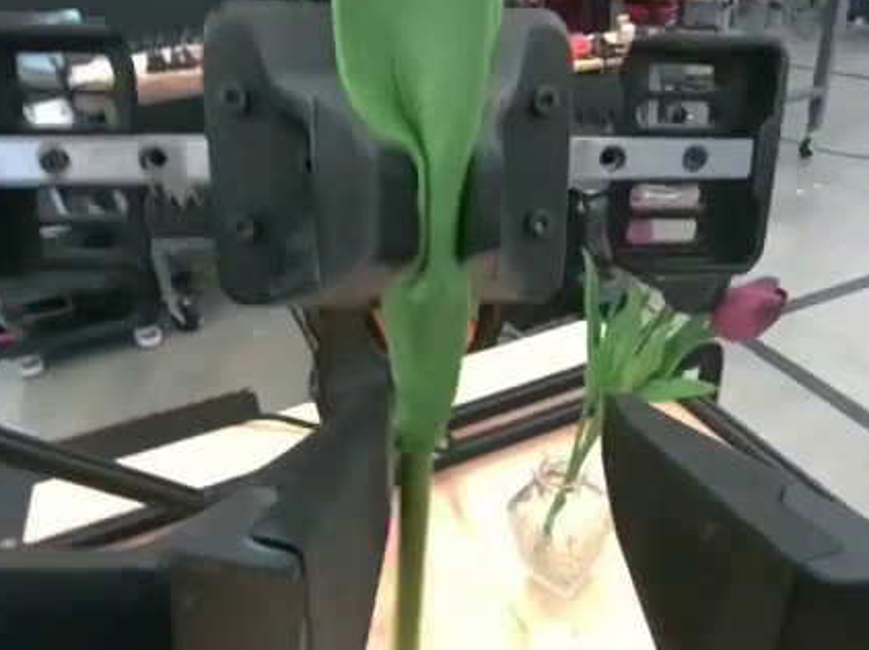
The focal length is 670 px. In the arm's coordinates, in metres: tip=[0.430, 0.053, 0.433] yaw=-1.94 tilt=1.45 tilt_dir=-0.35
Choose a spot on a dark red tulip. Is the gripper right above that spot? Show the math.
Dark red tulip: at (748, 313)
Spot straight below the gripper: (501, 413)
Offset right in the image ≈ 0.153 m
Offset up in the image ≈ 0.261 m
Image right, in the arm's axes = (cos(yaw), sin(yaw)) = (cos(-1.94), sin(-1.94)) = (-0.361, -0.933)
Image up, in the arm's axes = (-sin(yaw), cos(yaw)) = (0.933, -0.361)
Move = offset right × image right + offset up × image up = 0.153 × (-0.361, -0.933) + 0.261 × (0.933, -0.361) = (0.188, -0.237) m
Goal = tip + move = (0.430, 0.053) + (0.188, -0.237) = (0.618, -0.184) m
Distance to move = √(0.188² + (-0.237)²) = 0.303 m
Lined up (within 0.02 m)? 0.303 ≥ 0.02, so no
